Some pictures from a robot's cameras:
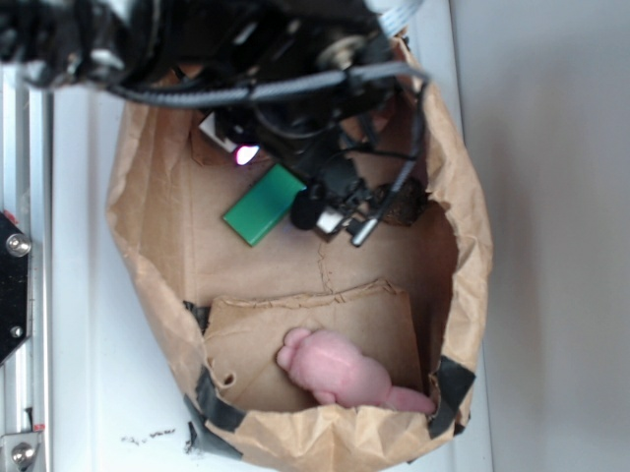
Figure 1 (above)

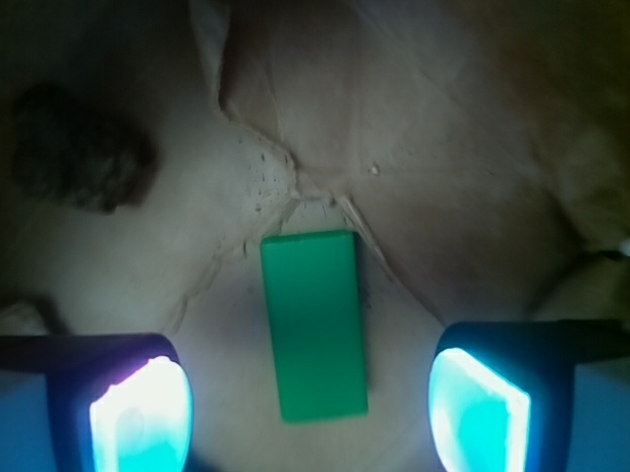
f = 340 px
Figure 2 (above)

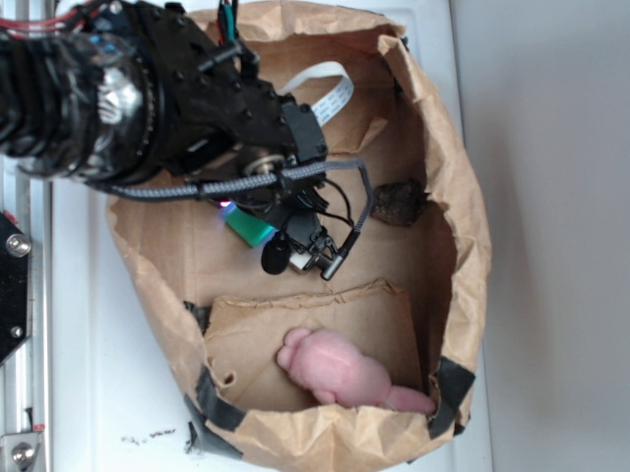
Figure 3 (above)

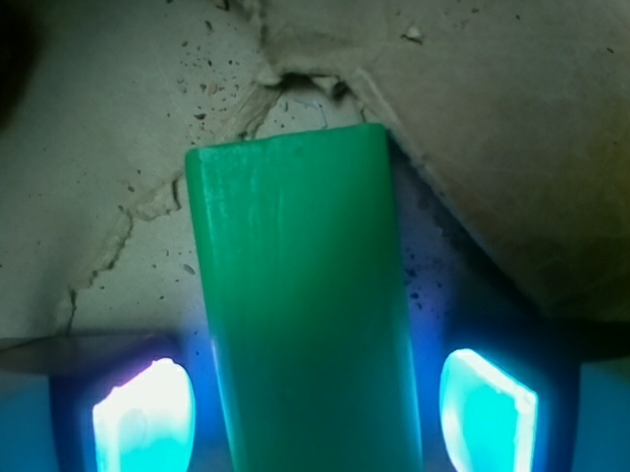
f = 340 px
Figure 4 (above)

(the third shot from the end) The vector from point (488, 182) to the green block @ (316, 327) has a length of seventy-four millimetres.
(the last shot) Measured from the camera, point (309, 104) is sixty-one millimetres away.
